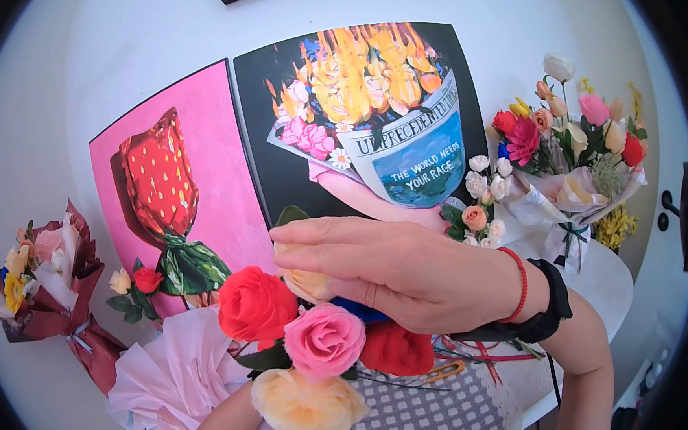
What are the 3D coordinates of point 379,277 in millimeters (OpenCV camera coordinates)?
(17, 30, 111)

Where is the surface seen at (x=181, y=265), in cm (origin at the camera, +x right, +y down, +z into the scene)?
(-36.0, 11.2, 44.3)

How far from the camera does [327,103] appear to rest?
0.40m

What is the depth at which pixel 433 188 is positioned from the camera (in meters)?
0.44

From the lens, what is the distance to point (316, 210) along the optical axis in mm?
450

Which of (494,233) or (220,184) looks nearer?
(494,233)

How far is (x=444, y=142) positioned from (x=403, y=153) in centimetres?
8.8

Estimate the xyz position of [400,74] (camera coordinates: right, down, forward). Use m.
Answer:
(0.107, -0.257, 0.384)

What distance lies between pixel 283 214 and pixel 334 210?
266 mm

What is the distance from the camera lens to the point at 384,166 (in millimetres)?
427

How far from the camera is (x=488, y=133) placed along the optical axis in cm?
44.3

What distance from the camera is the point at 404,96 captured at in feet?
1.30

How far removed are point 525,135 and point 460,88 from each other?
0.16 meters

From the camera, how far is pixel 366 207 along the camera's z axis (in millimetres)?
442

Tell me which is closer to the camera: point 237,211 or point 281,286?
point 281,286

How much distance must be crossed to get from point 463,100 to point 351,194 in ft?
0.98

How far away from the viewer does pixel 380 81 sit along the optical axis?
0.39m

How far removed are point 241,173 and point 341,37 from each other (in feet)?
1.05

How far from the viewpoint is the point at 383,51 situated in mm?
371

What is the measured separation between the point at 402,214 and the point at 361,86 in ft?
0.81
